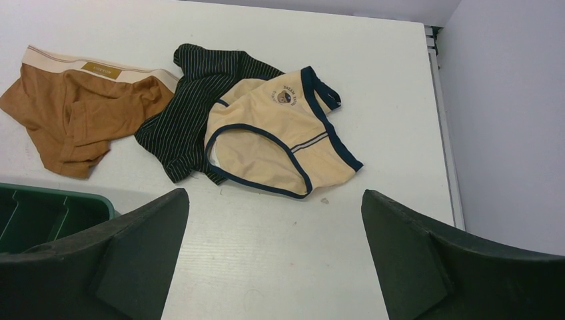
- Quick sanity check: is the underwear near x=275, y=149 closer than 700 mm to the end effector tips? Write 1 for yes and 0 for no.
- 1
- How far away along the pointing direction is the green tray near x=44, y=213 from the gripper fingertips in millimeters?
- 102 mm
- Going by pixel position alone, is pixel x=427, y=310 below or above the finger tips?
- below
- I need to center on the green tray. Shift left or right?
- left
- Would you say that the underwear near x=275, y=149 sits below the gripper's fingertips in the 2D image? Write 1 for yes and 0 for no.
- 0
